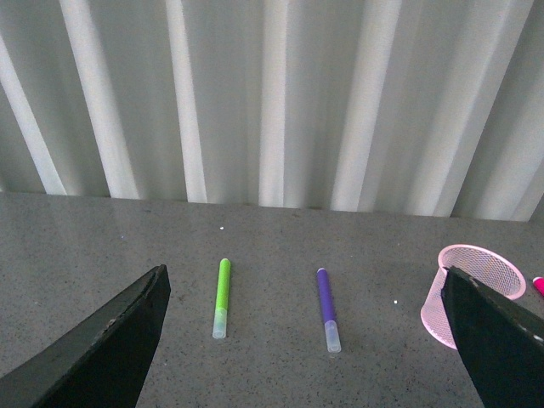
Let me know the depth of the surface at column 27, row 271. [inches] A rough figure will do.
20 inches.

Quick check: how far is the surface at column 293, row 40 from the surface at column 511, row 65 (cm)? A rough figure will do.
37 centimetres.

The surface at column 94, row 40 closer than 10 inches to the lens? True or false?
False.

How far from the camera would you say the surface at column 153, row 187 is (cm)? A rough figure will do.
70 centimetres.

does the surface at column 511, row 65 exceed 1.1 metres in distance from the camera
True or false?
False.

